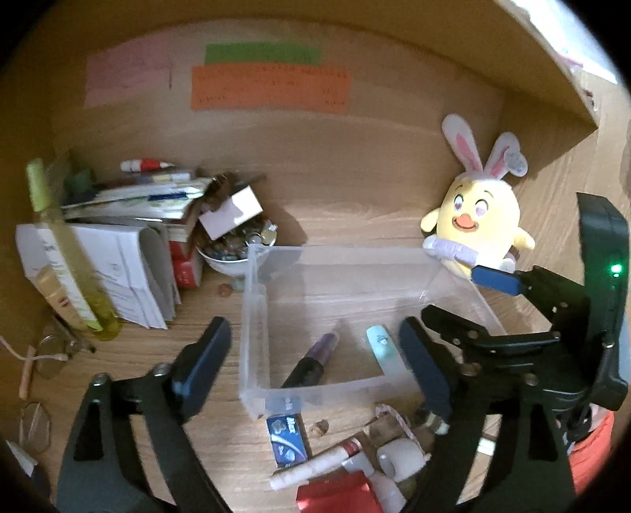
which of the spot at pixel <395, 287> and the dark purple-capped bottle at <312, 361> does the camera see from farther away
The spot at pixel <395, 287> is the more distant one.
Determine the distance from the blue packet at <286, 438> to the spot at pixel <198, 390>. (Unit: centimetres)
I'd say 14.5 centimetres.
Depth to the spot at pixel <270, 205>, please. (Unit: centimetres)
Around 35.6 centimetres.
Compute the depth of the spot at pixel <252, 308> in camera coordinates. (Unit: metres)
Close to 0.203 metres.
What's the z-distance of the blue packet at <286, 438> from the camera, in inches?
6.4 inches, roughly.
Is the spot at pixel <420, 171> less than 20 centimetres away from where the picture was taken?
Nope.
